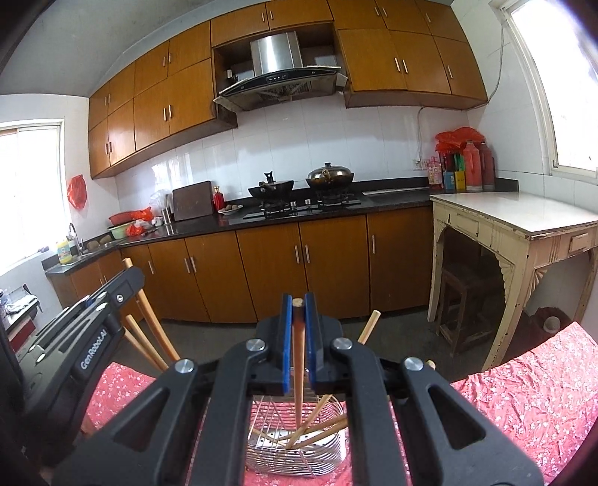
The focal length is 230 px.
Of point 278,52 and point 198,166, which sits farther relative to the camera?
point 198,166

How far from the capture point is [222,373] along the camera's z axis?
2.44 inches

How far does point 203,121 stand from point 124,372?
1506 mm

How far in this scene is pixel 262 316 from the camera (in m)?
1.477

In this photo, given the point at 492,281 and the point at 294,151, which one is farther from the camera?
the point at 294,151

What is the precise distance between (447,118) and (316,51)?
122.0 centimetres

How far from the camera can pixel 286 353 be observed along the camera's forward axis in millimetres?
77

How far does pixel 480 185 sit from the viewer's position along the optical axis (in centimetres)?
120.2

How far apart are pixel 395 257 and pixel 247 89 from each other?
135.8 cm

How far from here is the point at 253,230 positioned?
4.240 ft

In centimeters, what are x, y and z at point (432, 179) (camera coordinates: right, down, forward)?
(104.1, -50.0, 152.0)

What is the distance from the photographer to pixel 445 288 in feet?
3.368

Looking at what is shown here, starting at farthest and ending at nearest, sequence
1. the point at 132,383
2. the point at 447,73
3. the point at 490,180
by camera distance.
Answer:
the point at 490,180, the point at 447,73, the point at 132,383

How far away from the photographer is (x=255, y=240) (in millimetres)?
1308

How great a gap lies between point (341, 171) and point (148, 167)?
184.6 cm

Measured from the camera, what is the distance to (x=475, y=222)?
0.676 m

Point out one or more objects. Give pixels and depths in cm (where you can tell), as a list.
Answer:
- loose chopsticks (325, 433): 15.9 cm
- red flowery tablecloth (523, 393)
- metal basket (300, 452)

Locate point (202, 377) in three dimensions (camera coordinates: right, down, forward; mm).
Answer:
(-34, 47, 66)
